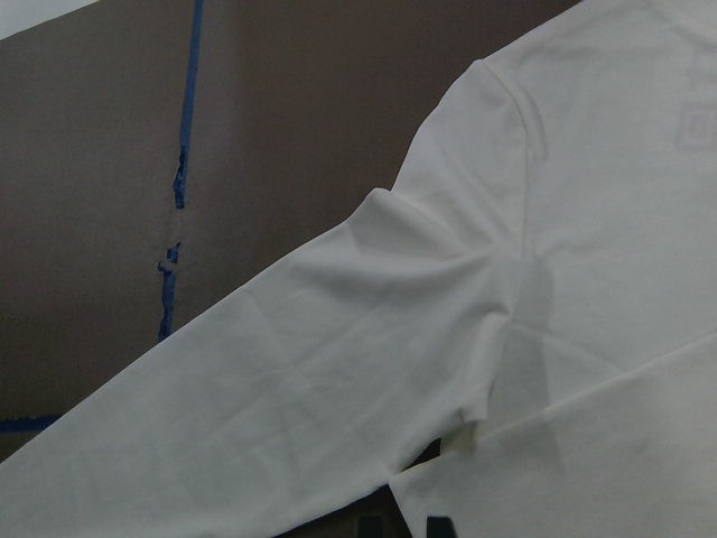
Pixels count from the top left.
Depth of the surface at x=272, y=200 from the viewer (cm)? 34.9
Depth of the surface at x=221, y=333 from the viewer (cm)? 32.6
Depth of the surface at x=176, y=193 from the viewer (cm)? 38.1
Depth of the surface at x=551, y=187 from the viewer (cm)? 28.4
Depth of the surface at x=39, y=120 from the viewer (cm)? 47.0
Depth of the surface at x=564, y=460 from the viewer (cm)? 23.7
